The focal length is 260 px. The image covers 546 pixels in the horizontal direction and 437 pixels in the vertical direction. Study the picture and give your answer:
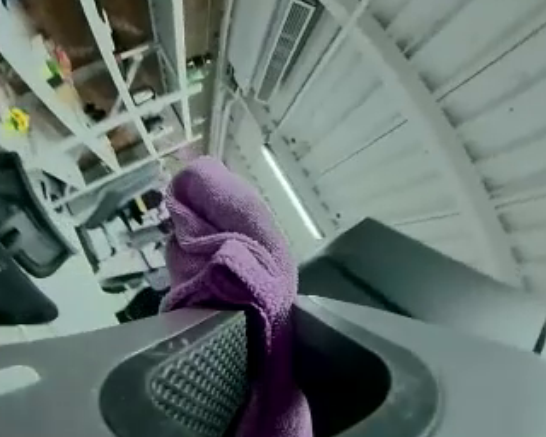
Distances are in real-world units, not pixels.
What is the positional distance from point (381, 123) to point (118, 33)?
2.142 meters

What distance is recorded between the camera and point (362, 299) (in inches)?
10.29

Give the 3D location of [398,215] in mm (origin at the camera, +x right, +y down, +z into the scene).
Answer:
(1061, 5, 2085)

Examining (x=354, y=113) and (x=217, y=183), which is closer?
(x=217, y=183)

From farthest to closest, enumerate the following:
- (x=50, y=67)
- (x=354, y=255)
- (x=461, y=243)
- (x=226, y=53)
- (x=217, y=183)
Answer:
(x=226, y=53) → (x=461, y=243) → (x=50, y=67) → (x=354, y=255) → (x=217, y=183)

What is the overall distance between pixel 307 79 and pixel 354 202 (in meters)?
1.291

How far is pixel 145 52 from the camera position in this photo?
57.34 inches

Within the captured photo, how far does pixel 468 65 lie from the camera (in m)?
0.970

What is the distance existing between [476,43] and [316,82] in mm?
1371

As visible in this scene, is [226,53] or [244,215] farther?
[226,53]

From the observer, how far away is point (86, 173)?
2.932 metres

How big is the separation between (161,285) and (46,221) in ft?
5.263

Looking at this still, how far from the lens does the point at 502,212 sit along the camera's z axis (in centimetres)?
125.2

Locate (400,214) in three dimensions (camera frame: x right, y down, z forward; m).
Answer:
(1.064, -0.009, 2.056)

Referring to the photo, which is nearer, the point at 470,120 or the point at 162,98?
the point at 470,120

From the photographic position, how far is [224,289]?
0.317ft

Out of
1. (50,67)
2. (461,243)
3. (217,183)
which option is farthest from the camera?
(461,243)

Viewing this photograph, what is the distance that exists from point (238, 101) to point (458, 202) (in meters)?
2.894

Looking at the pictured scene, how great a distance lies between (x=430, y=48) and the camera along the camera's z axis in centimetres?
107.5

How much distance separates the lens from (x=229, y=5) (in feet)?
5.534

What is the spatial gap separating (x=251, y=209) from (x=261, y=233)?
14 mm

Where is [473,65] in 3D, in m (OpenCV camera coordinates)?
(1.021, -0.716, 0.946)

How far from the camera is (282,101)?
2651mm
